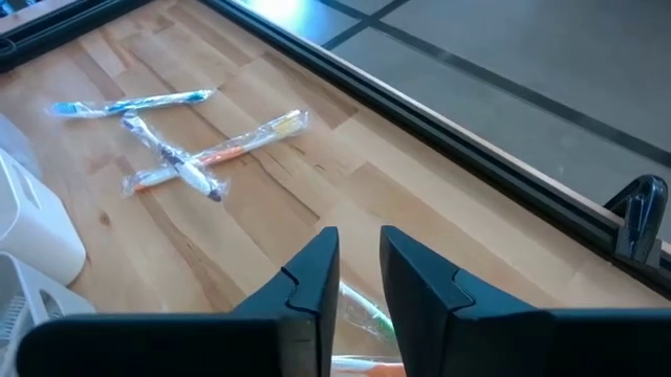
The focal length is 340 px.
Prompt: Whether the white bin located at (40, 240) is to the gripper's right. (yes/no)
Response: No

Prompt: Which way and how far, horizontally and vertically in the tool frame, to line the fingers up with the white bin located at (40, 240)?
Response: Left by 0.234 meters / down by 0.074 meters

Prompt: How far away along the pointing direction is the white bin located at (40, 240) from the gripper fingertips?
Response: 0.129 meters

